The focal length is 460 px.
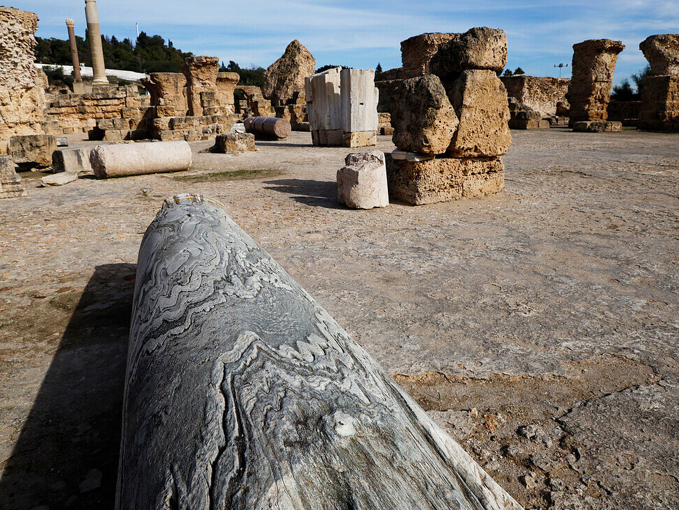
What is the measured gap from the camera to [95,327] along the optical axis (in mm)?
2829

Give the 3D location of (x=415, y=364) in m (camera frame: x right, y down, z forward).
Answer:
(0.38, 0.55, 2.28)

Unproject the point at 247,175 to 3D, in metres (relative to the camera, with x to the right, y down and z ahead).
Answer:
(-1.61, -1.39, 8.04)

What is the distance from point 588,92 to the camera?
16549 millimetres

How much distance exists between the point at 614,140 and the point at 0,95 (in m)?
15.3

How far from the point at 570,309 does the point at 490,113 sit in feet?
11.8

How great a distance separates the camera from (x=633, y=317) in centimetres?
266

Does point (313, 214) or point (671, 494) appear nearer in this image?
point (671, 494)

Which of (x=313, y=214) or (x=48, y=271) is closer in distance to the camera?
(x=48, y=271)

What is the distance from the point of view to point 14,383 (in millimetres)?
2244

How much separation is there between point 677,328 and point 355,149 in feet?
33.2

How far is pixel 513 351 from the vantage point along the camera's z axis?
7.73ft

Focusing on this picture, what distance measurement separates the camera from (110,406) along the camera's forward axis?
2072 mm

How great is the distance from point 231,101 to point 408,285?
67.0ft

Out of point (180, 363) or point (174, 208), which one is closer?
point (180, 363)

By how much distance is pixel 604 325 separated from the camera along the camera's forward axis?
2.57m

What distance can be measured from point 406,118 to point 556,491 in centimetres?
480

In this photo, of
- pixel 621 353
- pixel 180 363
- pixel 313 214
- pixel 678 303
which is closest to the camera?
pixel 180 363

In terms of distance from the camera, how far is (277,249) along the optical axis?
4.11 meters

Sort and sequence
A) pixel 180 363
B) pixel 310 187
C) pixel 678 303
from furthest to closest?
1. pixel 310 187
2. pixel 678 303
3. pixel 180 363

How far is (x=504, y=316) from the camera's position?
8.98 feet

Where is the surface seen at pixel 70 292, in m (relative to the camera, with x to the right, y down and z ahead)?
(-1.91, 0.27, 3.31)

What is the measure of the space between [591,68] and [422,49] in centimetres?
644
